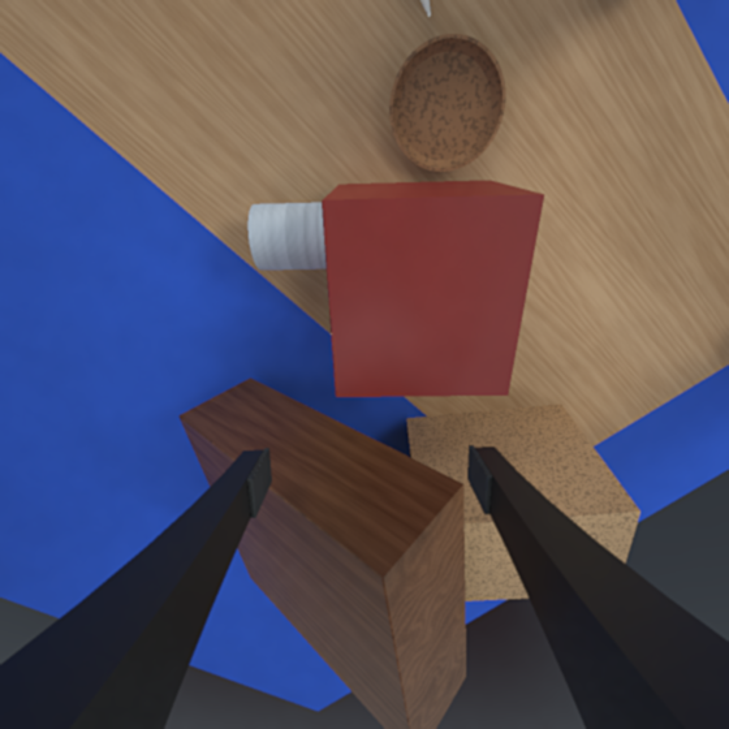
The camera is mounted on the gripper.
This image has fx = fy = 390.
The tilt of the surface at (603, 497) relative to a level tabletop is 90°.
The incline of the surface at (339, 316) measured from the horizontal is 0°.
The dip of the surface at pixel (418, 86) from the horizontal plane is 0°.
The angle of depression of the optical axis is 61°.
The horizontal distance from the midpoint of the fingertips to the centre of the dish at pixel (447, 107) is 12 centimeters.
